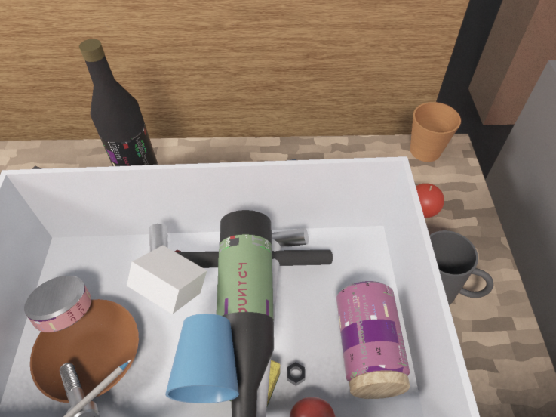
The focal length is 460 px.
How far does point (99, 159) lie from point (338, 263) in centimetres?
52.2

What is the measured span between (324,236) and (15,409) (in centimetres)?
52.6

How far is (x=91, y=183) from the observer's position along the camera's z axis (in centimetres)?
69.6

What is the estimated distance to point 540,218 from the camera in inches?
33.88

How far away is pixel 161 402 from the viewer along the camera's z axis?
63.7cm

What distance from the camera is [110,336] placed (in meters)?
0.692

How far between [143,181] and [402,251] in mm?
407

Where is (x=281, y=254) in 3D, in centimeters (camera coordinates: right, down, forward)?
(0.6, 7.3, 72.1)

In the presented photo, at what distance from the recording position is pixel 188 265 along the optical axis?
0.608 metres

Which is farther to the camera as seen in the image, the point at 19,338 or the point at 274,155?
the point at 274,155

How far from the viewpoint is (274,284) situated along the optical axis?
2.261ft

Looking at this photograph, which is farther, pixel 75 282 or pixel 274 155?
pixel 274 155

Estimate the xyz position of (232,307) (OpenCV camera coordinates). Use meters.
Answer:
(-0.057, 0.125, 0.580)

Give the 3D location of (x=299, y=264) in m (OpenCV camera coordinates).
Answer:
(0.034, 0.089, 0.734)

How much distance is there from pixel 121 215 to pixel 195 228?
12.4 cm

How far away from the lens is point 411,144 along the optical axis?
0.909 m

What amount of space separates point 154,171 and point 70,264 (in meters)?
0.241

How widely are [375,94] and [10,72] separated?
0.889 m

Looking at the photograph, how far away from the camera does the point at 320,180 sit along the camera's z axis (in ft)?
2.329

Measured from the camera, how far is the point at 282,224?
80.0cm
